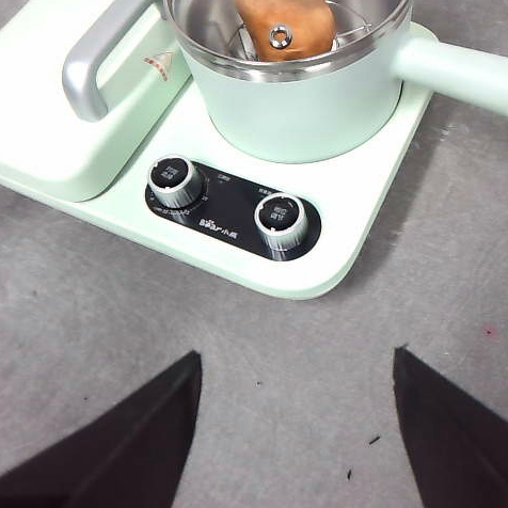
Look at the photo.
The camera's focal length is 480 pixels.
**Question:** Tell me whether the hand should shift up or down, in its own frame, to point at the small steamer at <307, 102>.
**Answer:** To aim directly at the small steamer at <307, 102>, the end effector must shift, in its own frame, up.

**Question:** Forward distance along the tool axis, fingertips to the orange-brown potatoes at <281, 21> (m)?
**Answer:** Roughly 0.230 m.

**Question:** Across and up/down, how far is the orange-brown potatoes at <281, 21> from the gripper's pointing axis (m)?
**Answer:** Go 0.009 m to the left and 0.096 m up.

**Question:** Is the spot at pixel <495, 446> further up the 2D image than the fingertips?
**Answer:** Nope.

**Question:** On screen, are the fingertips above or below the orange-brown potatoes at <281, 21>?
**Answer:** The fingertips appear below the orange-brown potatoes at <281, 21> in the image.

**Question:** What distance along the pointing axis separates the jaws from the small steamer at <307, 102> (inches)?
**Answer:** Around 8.0 in to go.

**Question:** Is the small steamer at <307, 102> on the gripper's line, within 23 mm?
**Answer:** nope

